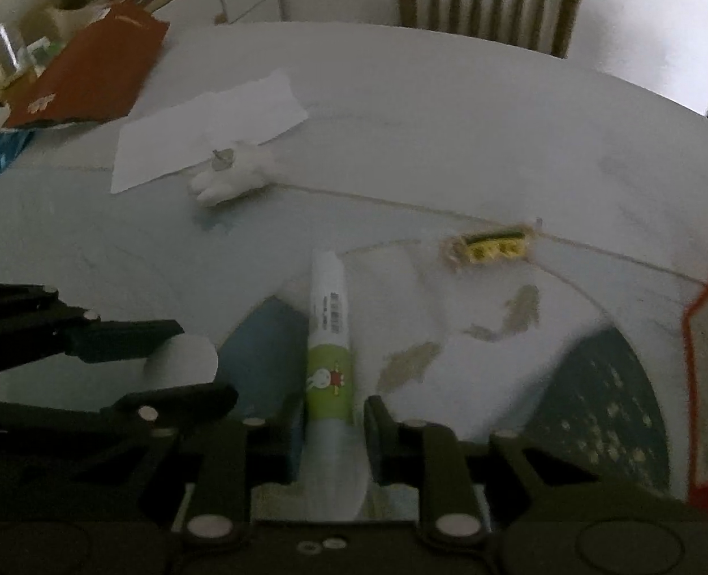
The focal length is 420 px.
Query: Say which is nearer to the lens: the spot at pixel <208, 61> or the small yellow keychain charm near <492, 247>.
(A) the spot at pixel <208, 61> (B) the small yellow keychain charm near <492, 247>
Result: B
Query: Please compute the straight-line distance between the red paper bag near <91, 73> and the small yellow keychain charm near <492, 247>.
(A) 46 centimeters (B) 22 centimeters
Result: A
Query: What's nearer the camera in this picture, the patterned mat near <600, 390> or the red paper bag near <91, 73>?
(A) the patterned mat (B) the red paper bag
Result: A
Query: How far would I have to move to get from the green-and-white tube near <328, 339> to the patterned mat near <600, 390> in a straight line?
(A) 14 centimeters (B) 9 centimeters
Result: A
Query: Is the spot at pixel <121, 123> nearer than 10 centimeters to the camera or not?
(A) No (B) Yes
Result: A
